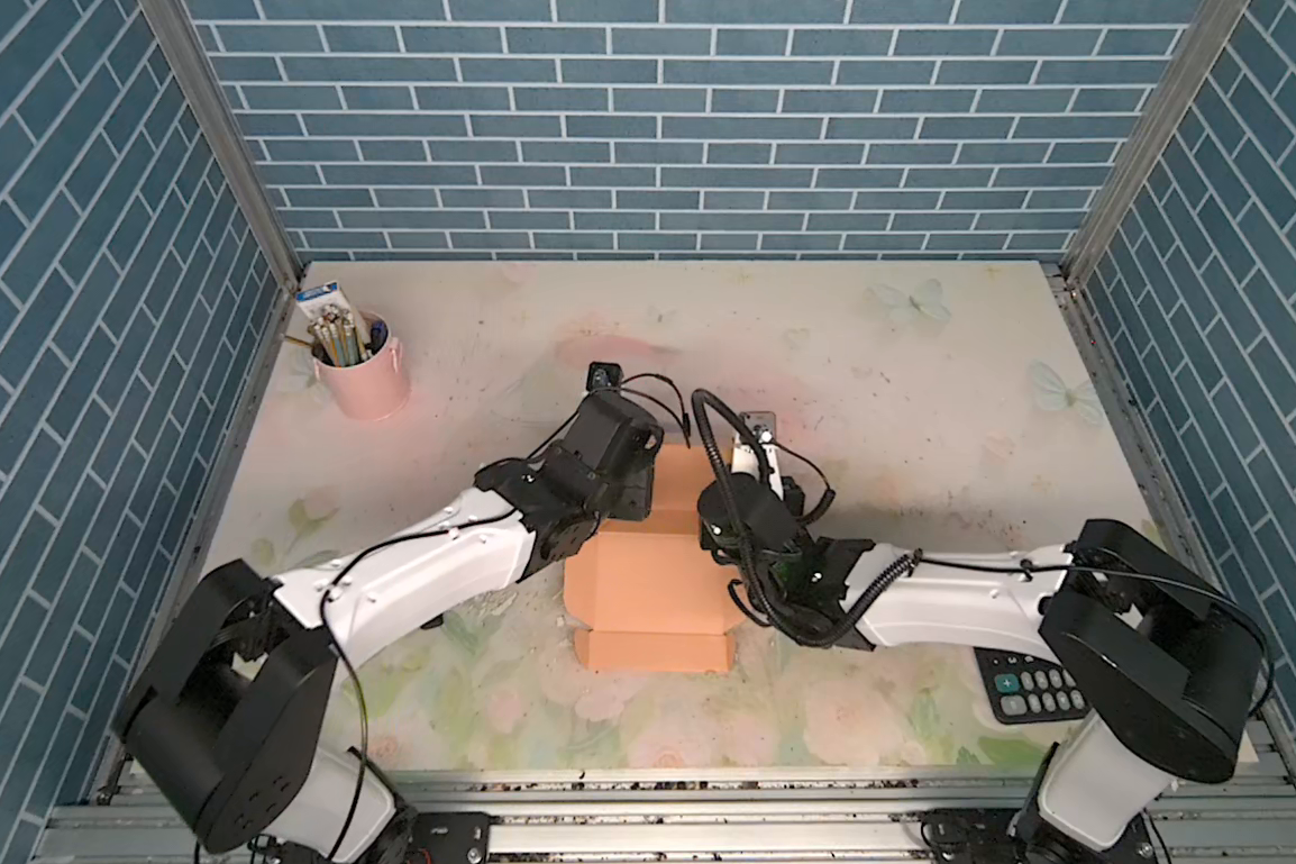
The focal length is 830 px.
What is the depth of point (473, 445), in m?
1.048
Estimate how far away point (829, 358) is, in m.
1.127
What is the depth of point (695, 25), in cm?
97.2
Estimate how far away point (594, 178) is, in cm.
114.5
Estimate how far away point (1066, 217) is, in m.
1.212
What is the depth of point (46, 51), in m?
0.777
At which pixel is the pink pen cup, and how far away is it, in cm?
(377, 387), 104.2 cm
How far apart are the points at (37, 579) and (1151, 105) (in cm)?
134.0
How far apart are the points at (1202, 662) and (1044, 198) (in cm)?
84.7
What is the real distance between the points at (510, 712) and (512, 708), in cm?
0.5
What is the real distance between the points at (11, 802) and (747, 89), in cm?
104.2
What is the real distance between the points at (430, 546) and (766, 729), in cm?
46.7
